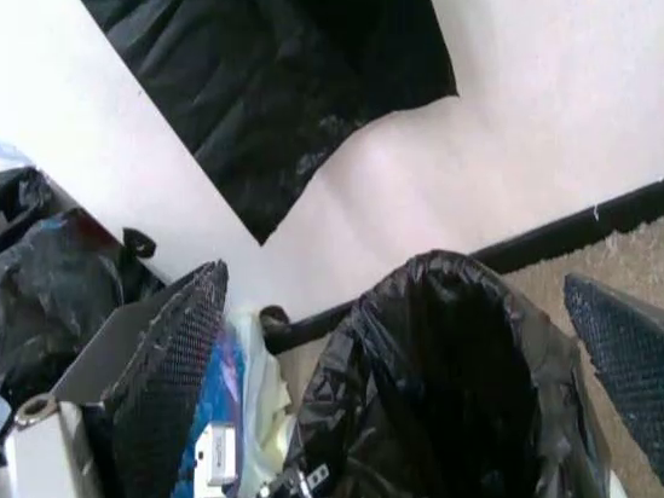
### Which one's further back, the spot at (596, 244) or the spot at (241, 186)? Tell me briefly.
The spot at (596, 244) is the farther one.

### Which is nearer to us in this shot, the spot at (610, 28) or the spot at (231, 337)? Tell me briefly.
I'd say the spot at (610, 28).

### Okay, the spot at (260, 310) versus the spot at (605, 94): which one's closer to the camera? Tell me briefly.
The spot at (605, 94) is closest.

### what is distance between the spot at (596, 244) and the spot at (397, 106)
Tell me briefly.
34.9 cm or so.

### What's the depth of the spot at (397, 106) in this frame? Tell me briefly.
Close to 49.6 cm.

### Estimate how far the spot at (260, 310) lies from the spot at (231, 337) in the physical scene. Tell me briefly.
10.1 cm or so.

